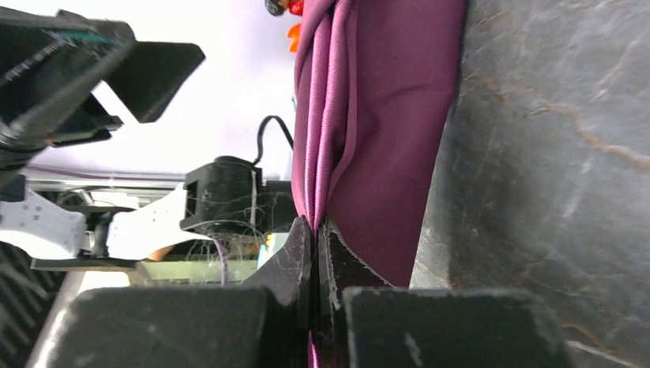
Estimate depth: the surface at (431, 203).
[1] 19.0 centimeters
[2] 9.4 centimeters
1
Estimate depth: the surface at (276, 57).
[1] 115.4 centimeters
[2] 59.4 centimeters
2
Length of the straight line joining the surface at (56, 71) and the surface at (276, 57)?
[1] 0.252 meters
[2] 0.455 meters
2
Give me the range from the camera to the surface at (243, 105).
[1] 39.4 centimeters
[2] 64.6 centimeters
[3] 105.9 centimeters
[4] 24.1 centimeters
2
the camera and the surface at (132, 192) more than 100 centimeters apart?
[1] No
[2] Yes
1
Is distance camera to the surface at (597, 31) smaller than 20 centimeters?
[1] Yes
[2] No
1
